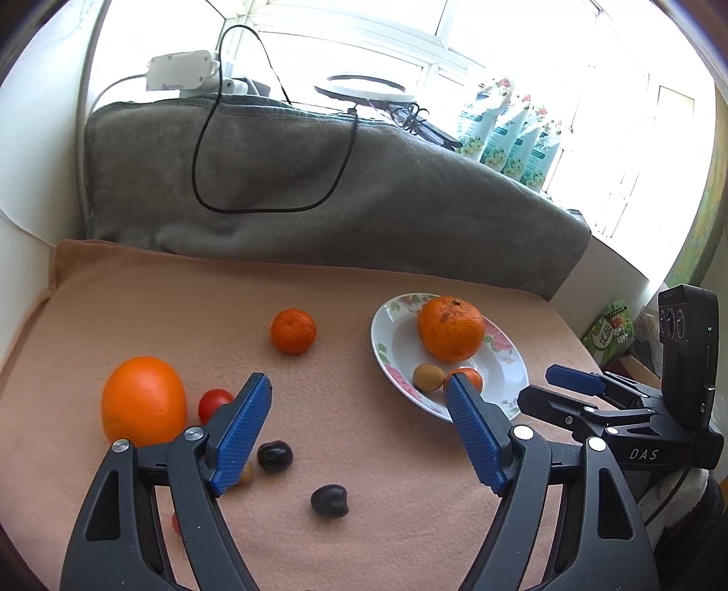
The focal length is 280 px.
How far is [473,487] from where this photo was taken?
17.5cm

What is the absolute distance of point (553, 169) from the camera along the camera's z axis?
42.65 inches

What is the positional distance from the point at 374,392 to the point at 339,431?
0.169ft

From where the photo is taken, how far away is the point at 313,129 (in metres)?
0.243

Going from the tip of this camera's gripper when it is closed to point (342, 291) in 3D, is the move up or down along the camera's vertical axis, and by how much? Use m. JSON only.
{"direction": "up", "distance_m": 0.047}

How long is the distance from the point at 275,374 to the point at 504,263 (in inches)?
15.08

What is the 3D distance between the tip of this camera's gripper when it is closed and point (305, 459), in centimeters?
9.6

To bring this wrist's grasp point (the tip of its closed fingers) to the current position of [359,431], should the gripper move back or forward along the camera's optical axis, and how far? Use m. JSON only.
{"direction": "forward", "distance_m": 0.073}

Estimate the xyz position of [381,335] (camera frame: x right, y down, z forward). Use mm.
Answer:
(22, 32, 263)

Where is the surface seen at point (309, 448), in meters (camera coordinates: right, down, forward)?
(-0.036, 0.107, 0.181)

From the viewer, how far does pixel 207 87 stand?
19.6 cm

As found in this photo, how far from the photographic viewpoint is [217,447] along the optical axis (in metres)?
0.065

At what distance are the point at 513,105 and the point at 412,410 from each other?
23.89 inches

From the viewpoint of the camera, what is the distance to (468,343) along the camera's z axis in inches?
10.01

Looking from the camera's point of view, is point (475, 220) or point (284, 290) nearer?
point (284, 290)

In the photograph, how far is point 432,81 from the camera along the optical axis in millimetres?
798

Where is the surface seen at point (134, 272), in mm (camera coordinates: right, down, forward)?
(-268, -36, 254)

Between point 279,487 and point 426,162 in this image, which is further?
point 426,162

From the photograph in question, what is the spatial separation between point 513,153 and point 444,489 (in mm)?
610

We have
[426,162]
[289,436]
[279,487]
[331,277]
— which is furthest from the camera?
[331,277]

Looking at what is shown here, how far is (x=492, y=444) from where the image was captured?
0.067 metres

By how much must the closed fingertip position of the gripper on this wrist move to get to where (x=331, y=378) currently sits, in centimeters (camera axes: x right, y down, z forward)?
(-2.3, 3.2, 10.7)

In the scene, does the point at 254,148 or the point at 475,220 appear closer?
the point at 254,148

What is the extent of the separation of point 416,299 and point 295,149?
21.2cm

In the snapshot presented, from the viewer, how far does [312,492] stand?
0.507ft

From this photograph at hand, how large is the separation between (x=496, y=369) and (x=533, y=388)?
0.149 metres

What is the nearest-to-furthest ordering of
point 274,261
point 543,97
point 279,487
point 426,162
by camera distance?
1. point 279,487
2. point 426,162
3. point 274,261
4. point 543,97
